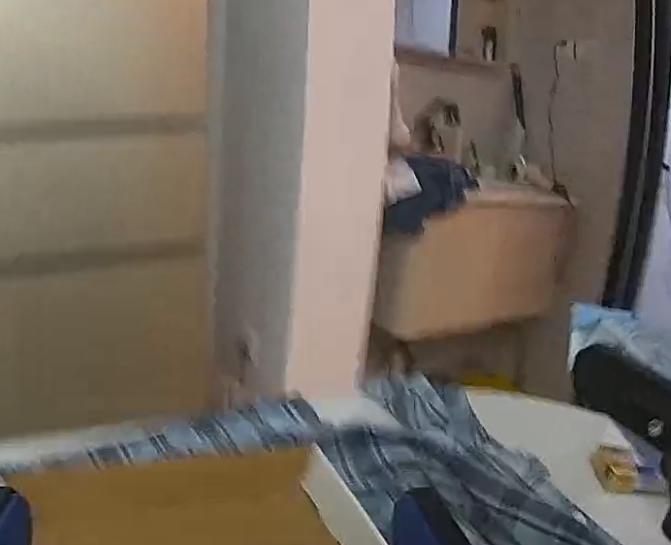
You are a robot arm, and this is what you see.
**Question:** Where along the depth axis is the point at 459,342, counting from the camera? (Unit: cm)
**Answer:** Roughly 244.7cm.

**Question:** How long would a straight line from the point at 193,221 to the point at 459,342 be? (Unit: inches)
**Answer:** It's about 61.8in.

